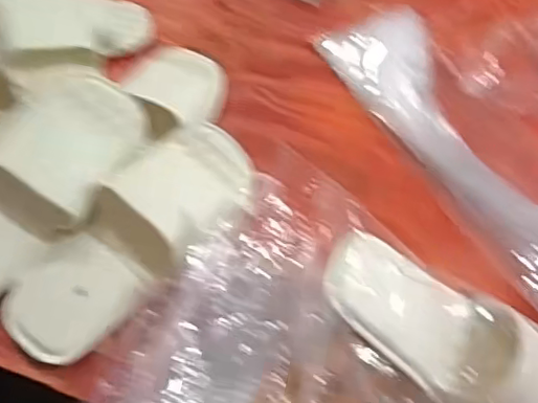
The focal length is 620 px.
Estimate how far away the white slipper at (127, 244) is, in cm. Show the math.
Edge pixels: (229, 134), (22, 350)
Actual span across the line of sight ≈ 28.6 cm
Apparent span = sqrt((229 - 22)^2 + (350 - 134)^2) = 299 px
Distance = focal length * actual span / apparent span = 620 * 28.6 / 299 = 59.3 cm
